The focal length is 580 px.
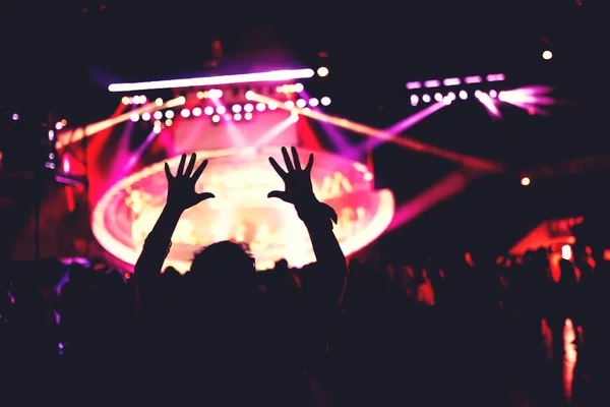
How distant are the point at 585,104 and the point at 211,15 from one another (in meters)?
7.10

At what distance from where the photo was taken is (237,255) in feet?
5.27

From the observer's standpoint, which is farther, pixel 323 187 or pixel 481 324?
pixel 323 187

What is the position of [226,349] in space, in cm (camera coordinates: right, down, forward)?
(-21, 39, 154)

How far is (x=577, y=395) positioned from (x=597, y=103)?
23.4ft

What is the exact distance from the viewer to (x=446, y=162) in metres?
11.8

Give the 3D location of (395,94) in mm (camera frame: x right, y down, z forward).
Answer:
(1312, -1576, 8406)

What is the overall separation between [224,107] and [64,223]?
404 cm

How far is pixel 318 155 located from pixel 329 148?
0.86 ft

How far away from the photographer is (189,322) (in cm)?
157

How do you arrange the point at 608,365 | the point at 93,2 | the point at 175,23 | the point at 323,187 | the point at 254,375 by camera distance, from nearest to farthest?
the point at 254,375 < the point at 608,365 < the point at 93,2 < the point at 175,23 < the point at 323,187

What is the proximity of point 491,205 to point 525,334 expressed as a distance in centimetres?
472

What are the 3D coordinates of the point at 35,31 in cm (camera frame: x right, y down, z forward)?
(-347, -221, 749)

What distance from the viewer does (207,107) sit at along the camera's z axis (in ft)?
31.8

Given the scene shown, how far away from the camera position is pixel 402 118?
1137 centimetres

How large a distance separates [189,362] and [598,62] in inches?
315

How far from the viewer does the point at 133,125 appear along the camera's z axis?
11531 millimetres

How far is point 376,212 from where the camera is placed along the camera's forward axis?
1110 centimetres

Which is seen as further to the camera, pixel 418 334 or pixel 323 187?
pixel 323 187

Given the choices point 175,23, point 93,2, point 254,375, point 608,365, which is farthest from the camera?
point 175,23

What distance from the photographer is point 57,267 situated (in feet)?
29.2

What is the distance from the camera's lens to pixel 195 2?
803 cm

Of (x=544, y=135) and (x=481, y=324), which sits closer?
(x=481, y=324)
